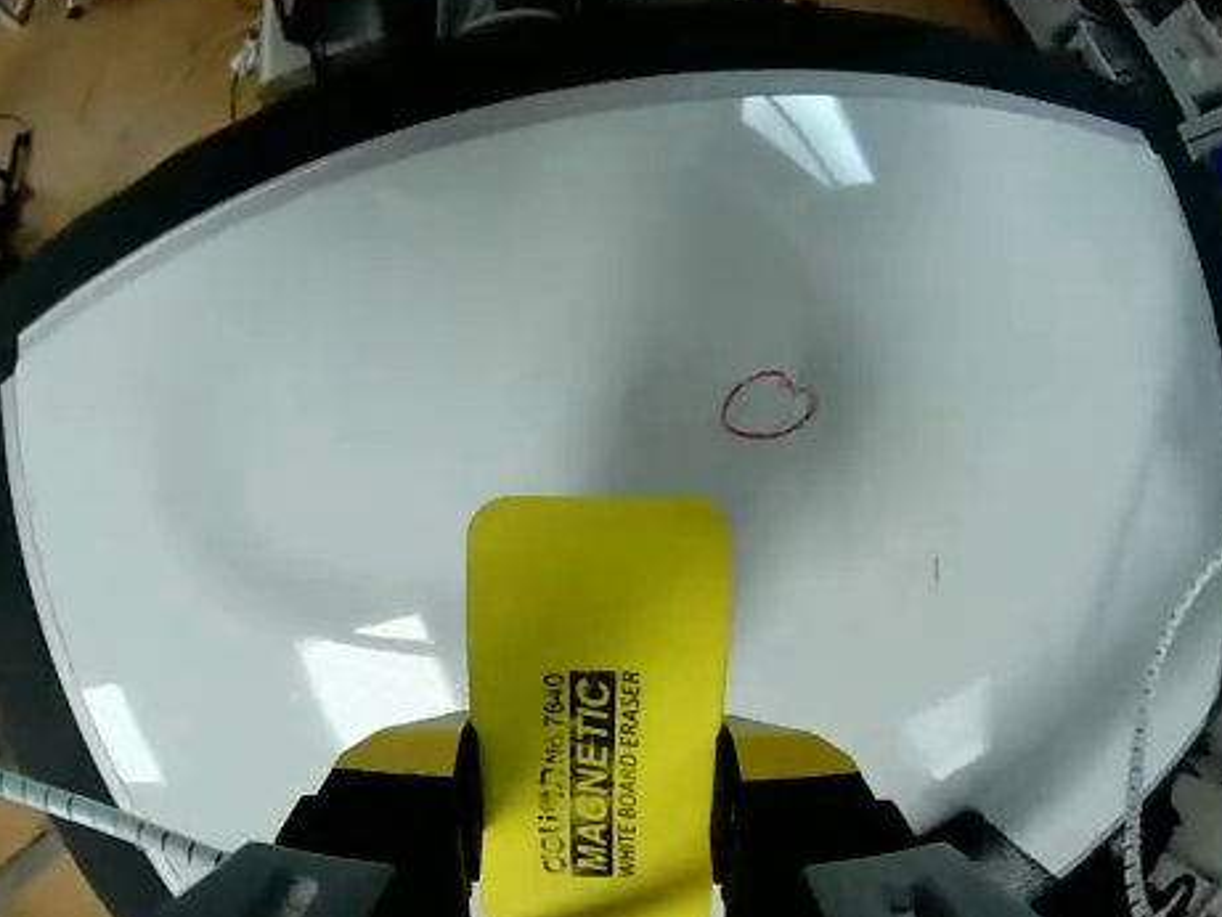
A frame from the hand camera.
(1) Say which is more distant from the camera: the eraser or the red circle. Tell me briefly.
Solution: Looks like the red circle.
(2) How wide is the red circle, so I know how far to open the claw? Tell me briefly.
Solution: 2.8 cm, roughly.
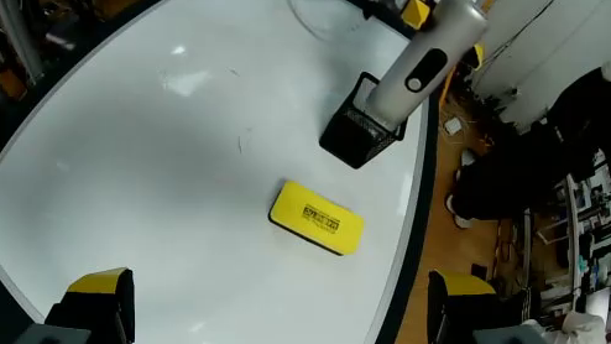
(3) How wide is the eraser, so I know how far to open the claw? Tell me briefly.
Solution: 5.4 cm, roughly.
